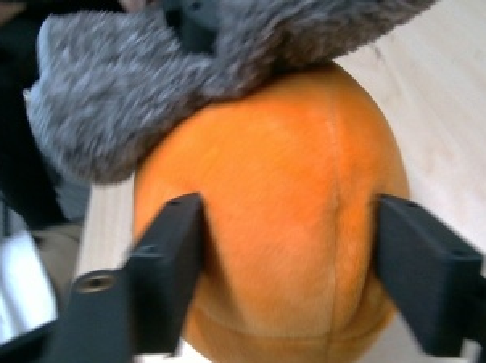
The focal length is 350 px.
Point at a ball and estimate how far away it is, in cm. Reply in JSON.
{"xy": [275, 161], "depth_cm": 9.1}
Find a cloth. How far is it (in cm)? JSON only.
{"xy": [115, 89], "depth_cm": 11.8}
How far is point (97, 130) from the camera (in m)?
0.12
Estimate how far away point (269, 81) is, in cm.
11.5
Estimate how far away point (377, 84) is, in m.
0.30
